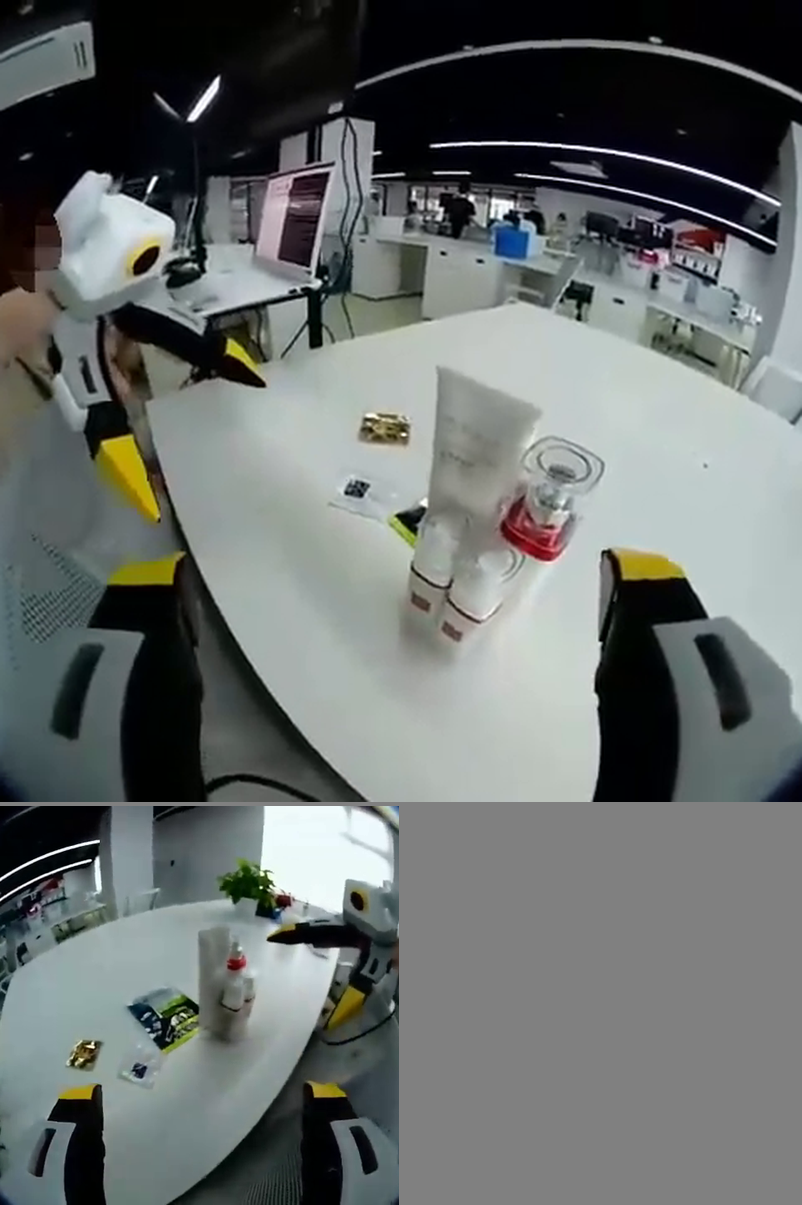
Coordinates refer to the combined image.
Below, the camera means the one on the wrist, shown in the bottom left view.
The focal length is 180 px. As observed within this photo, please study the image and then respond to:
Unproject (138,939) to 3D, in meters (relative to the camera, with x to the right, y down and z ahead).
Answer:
(-0.246, -0.269, 0.649)

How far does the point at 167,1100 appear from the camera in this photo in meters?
0.22

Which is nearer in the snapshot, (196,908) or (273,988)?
(273,988)

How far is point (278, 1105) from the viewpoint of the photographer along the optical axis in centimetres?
21.5

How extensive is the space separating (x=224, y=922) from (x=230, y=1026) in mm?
728

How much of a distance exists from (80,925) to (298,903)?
4.33m

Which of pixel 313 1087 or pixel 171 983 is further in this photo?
pixel 171 983

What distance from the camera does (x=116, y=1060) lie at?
0.26 m

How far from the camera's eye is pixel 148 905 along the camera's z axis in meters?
1.24

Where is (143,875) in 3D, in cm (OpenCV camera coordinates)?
(-84.9, -201.4, 206.8)

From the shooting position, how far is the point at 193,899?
8.302 feet

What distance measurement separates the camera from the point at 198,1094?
0.23 m

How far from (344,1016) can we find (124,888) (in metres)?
2.83

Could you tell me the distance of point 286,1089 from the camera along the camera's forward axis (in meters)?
0.23

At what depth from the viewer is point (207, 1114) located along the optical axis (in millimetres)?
205

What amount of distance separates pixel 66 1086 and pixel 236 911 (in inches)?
43.69

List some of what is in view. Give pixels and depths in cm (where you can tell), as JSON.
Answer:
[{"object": "white table", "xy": [80, 989], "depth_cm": 40.7}, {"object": "small clear packet", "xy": [138, 1071]}, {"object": "plant", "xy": [248, 880], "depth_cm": 79.4}]

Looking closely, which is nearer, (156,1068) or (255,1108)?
(255,1108)
